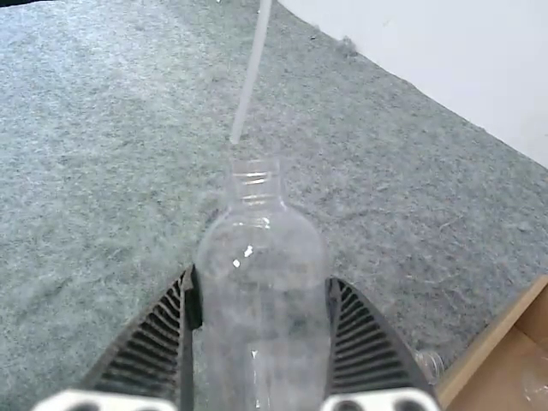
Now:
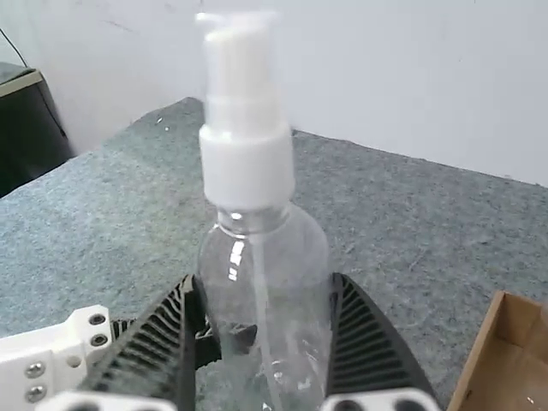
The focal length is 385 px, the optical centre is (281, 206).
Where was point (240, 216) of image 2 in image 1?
moved
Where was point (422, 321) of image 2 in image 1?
[438, 282]
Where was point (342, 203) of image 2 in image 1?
[386, 141]
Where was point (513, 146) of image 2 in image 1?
out of view
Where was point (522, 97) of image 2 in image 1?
out of view
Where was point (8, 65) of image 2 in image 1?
out of view
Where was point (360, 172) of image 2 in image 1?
[414, 118]
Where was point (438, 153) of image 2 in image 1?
[501, 128]
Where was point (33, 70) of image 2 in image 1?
out of view
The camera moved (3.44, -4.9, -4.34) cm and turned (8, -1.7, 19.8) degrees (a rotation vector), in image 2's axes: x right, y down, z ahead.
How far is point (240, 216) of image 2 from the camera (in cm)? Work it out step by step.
Same point in image 1: it moved, so can't triangulate
Estimated depth ≈ 10.3 cm
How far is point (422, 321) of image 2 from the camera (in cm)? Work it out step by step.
Same point in image 1: (438, 282)
Lens distortion: small
Without the rotation = (438, 282) rotated by (-8, 1.7, -19.8) degrees = (483, 277)
Shift in x = 483 − 422 = 61 px
Pixels from centre = 483 − 281 = 202 px
Depth = (focal length × move right − pixels from centre × move ahead) ÷ shift = (385 × 3.44 − 202 × (-4.34)) ÷ 61 = (1324.4 − (-876.68)) ÷ 61 = 2201.08 ÷ 61 = 36.1 cm
